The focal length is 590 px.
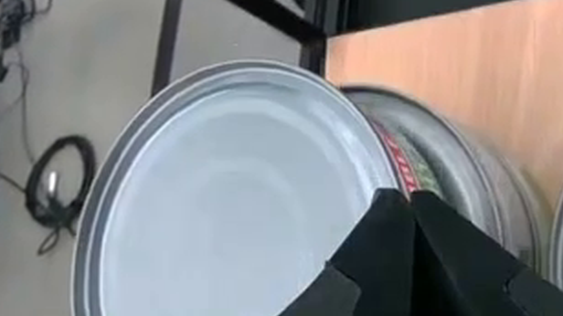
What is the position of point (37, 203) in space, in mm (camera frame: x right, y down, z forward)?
(-760, 140, 1995)

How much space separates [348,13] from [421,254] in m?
0.22

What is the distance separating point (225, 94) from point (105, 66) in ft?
6.07

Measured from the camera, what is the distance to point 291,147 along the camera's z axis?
0.13 meters

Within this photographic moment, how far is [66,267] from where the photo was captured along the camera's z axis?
184.6 centimetres

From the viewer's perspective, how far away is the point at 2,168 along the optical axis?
7.039 ft

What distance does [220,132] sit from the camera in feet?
0.47

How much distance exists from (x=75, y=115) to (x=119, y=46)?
0.873ft

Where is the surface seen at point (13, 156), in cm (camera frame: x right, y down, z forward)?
(-88.9, -1.1, 212.0)

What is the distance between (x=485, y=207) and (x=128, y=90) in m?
1.76

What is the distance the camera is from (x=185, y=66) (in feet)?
5.48

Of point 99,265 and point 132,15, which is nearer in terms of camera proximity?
point 99,265

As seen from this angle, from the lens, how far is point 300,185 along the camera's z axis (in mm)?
129

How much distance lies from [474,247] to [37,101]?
2.19 meters

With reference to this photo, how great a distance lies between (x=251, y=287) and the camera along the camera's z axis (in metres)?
0.14

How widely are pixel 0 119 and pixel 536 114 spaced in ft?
7.51

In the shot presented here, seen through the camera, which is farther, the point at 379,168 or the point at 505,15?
the point at 505,15

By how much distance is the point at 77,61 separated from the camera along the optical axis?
1989mm

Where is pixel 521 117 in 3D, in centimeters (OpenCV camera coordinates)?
(7.9, -1.3, 18.7)

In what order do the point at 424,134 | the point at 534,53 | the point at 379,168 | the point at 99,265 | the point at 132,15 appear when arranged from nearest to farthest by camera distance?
1. the point at 379,168
2. the point at 424,134
3. the point at 99,265
4. the point at 534,53
5. the point at 132,15

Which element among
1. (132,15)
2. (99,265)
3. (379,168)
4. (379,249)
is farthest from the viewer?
(132,15)

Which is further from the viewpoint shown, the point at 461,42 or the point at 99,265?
the point at 461,42

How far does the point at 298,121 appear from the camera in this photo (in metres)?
0.13
